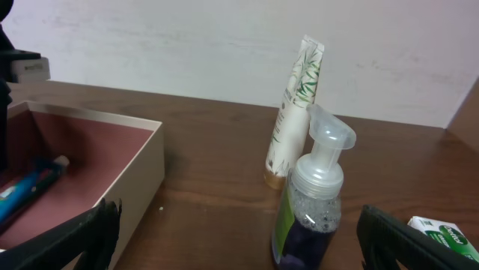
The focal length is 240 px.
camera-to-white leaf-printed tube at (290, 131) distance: 30.8 centimeters
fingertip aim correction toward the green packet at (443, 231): right 24.2 centimeters, down 15.1 centimeters
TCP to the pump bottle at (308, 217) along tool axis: 7.5 centimeters
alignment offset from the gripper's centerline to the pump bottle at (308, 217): right 5.6 centimeters, down 6.8 centimeters
